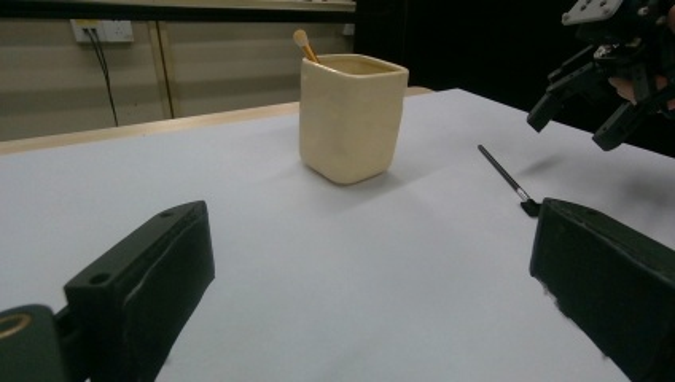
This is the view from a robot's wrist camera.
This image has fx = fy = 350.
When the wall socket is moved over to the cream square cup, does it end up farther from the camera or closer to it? closer
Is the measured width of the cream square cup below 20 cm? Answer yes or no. yes
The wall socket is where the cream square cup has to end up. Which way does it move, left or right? left
